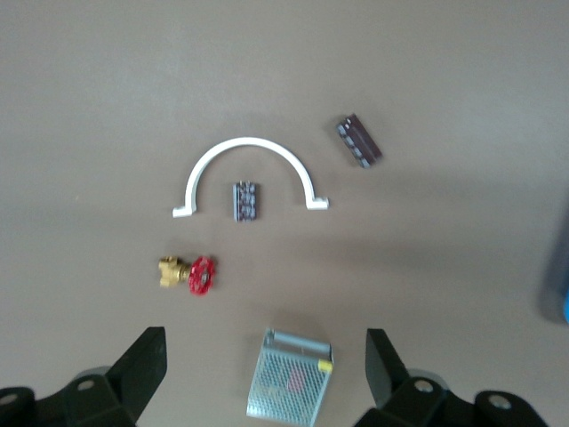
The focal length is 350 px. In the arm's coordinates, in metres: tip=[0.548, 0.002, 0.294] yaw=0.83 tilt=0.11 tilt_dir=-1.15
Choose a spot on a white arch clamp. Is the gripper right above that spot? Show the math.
White arch clamp: pixel (315, 204)
Where the gripper would land: (289, 220)
Gap right in the image ≈ 0.033 m
Gap up in the image ≈ 0.026 m
Image right, in the arm's axes = (cos(yaw), sin(yaw)) = (cos(0.83), sin(0.83)) = (0.675, 0.738)
Image up, in the arm's axes = (-sin(yaw), cos(yaw)) = (-0.738, 0.675)
Move = gap right × image right + gap up × image up = 0.033 × (0.675, 0.738) + 0.026 × (-0.738, 0.675) = (0.003, 0.042) m
Goal = tip + move = (0.548, 0.002) + (0.003, 0.042) = (0.551, 0.044) m
Distance to move = √(0.003² + 0.042²) = 0.042 m
Lined up (within 0.02 m)? 0.042 ≥ 0.02, so no
